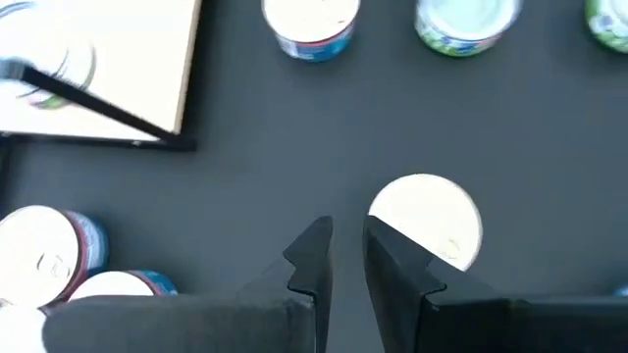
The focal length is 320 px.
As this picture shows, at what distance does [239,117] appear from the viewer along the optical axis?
0.318 meters

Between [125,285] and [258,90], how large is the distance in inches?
8.33

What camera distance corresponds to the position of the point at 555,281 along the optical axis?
10.83 inches

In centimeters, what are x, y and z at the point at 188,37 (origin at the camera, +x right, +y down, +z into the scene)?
(-11.6, -12.9, 28.8)

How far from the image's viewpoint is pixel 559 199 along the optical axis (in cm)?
28.6

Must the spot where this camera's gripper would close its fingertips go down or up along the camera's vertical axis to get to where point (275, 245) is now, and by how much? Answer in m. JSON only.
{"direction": "down", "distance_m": 0.043}

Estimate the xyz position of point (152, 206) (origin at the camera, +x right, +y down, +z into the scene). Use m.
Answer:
(-0.160, 0.026, 0.309)

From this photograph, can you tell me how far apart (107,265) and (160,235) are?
58 millimetres

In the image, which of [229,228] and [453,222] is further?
[229,228]

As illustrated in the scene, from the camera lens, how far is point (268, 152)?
0.310 meters

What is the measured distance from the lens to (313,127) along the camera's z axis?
31.1cm

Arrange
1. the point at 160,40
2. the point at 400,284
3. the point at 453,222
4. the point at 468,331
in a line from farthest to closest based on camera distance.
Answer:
the point at 160,40 > the point at 453,222 > the point at 400,284 > the point at 468,331

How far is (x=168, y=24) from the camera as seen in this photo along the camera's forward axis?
0.952 ft

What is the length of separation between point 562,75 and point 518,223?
0.151m

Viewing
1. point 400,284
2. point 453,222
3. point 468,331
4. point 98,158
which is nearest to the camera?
point 468,331

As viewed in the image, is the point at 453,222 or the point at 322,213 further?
the point at 322,213

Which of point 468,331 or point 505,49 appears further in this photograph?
point 505,49

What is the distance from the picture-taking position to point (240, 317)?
1.38 inches

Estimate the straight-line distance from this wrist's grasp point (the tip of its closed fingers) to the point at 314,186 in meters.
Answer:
0.193

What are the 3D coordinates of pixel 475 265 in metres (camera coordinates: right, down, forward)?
(0.142, 0.077, 0.282)

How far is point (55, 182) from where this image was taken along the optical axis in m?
0.319

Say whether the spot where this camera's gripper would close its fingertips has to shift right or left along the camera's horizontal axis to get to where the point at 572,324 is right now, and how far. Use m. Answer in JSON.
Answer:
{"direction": "right", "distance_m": 0.018}

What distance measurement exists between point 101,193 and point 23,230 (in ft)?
0.216

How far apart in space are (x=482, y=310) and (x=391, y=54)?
31.7 centimetres

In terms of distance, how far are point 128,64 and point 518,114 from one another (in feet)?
1.201

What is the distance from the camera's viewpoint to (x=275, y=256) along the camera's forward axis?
29.4 centimetres

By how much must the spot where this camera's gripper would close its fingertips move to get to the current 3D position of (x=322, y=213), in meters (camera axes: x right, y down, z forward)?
(-0.004, 0.013, 0.188)
